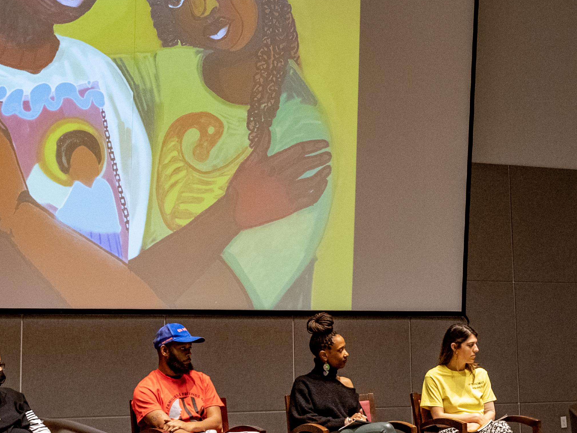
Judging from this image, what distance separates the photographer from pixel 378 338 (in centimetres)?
649

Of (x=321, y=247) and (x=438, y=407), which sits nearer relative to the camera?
(x=438, y=407)

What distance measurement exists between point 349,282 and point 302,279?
1.09 feet

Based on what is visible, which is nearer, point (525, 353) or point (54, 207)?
point (54, 207)

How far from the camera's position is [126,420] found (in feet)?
19.5

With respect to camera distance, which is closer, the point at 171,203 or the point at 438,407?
the point at 438,407

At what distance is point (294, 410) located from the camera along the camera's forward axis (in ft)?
14.1

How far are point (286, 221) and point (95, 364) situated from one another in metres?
1.45

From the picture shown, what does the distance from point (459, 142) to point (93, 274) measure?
2.64 m

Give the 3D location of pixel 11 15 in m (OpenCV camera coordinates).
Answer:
(-1.57, -1.14, 5.66)

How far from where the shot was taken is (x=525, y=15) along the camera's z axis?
7254 mm

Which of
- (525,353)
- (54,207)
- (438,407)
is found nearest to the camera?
(438,407)

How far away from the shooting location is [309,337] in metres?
6.41

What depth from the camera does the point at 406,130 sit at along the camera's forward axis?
6.52 metres

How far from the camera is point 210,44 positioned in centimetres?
606

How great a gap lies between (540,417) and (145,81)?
363cm

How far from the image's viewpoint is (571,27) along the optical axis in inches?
290

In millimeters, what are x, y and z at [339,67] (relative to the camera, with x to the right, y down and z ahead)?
(336, -980, 6361)

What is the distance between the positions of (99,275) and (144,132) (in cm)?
90

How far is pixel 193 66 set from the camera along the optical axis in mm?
6019

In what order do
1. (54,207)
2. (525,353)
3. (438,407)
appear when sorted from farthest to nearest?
(525,353)
(54,207)
(438,407)

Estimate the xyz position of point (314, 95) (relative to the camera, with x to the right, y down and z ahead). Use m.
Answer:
(0.17, -0.78, 6.28)

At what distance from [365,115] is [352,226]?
2.47 ft
